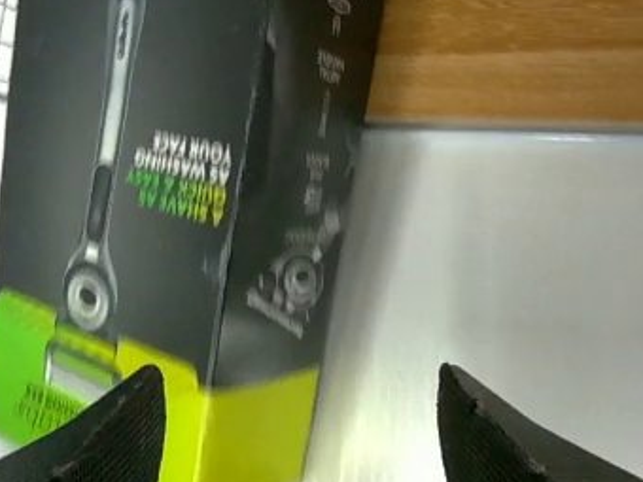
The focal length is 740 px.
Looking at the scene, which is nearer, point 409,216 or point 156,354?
point 156,354

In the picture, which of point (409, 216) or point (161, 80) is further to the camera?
point (409, 216)

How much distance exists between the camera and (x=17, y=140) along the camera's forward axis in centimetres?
22.6

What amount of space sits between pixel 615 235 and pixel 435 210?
51 millimetres

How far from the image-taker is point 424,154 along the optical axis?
0.744 feet

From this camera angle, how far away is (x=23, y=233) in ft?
0.74

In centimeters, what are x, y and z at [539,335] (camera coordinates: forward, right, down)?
(20.2, 6.0, 2.6)

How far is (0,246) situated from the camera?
0.760ft

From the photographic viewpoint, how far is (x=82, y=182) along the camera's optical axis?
0.21 m

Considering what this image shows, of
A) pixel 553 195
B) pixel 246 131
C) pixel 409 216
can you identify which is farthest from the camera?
pixel 409 216

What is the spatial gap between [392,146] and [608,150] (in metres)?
0.06

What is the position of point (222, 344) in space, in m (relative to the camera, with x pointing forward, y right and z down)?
(0.186, -0.025, 0.026)

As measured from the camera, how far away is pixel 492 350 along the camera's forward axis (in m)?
0.21

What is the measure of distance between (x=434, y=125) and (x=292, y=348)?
0.08m

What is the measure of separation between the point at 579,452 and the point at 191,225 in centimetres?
11.7

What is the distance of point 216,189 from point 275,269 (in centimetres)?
2.8

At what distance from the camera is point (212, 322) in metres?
0.18

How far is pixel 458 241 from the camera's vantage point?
0.22 metres

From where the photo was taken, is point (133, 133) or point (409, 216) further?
point (409, 216)

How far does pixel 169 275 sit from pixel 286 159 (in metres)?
0.04

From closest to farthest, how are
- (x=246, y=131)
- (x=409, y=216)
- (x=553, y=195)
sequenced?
(x=246, y=131) → (x=553, y=195) → (x=409, y=216)

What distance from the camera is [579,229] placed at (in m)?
0.20

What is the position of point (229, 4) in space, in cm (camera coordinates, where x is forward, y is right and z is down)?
(18.3, -2.2, -5.8)
